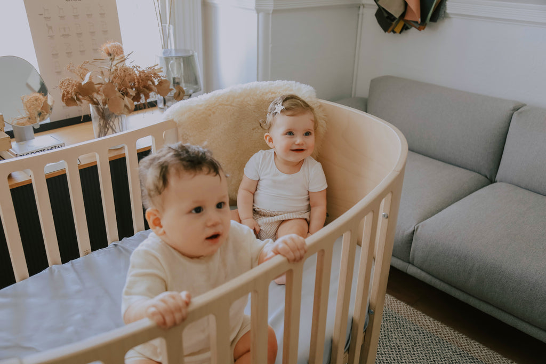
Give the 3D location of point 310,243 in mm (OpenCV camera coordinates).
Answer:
(64, 106, 759)

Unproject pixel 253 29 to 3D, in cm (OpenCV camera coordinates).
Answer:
(-9, -70, 201)

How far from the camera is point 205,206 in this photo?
82 centimetres

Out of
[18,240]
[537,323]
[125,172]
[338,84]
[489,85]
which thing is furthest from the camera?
[338,84]

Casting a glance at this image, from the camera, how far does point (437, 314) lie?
1.72 meters

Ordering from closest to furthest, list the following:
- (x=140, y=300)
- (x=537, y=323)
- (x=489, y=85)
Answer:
1. (x=140, y=300)
2. (x=537, y=323)
3. (x=489, y=85)

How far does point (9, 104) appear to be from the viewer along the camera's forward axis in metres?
1.54

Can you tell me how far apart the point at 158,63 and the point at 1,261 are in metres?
0.94

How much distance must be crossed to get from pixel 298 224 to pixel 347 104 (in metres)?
1.18

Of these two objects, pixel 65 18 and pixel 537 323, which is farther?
pixel 65 18

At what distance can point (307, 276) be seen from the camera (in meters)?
1.19

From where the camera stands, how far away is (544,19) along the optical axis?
1.88 metres

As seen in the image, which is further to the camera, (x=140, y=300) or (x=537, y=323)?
(x=537, y=323)

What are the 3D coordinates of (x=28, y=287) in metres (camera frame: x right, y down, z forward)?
(-0.62, 0.27, 1.11)

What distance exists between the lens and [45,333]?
3.24 feet

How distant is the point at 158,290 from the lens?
80 cm

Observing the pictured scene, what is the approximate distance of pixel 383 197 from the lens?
3.12 feet

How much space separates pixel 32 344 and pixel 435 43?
2.15m

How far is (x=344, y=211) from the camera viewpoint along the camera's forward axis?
4.75 feet

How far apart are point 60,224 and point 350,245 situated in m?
1.10

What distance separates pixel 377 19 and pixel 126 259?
1.83 m

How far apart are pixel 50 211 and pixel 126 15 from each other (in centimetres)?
110

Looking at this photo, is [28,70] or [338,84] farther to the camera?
[338,84]
